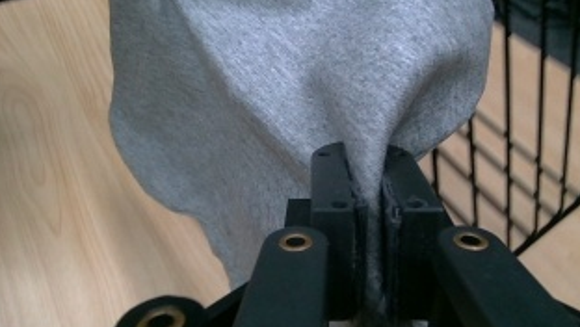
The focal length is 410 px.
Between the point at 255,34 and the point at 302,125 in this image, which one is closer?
the point at 302,125

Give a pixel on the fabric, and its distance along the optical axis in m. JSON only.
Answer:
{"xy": [303, 56], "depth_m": 0.149}

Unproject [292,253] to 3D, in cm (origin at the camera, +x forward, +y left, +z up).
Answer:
(6.8, -0.1, -1.5)

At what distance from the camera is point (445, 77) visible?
0.373 ft

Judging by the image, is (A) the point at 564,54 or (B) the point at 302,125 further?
(A) the point at 564,54

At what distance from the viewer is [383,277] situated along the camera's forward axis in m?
0.09

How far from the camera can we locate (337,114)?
0.11 meters

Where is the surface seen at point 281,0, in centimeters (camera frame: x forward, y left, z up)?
(16.4, 0.3, 6.7)

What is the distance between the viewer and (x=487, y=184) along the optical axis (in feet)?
1.03

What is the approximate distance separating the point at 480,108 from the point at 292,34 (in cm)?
27.4

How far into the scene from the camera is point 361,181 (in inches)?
3.71

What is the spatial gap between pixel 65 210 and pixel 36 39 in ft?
0.72

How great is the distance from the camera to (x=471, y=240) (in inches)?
2.74

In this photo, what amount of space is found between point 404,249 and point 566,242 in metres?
0.28

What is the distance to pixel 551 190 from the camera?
309 mm

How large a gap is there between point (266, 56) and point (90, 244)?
205mm

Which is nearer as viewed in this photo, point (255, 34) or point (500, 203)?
point (255, 34)

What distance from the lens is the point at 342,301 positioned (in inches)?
3.25
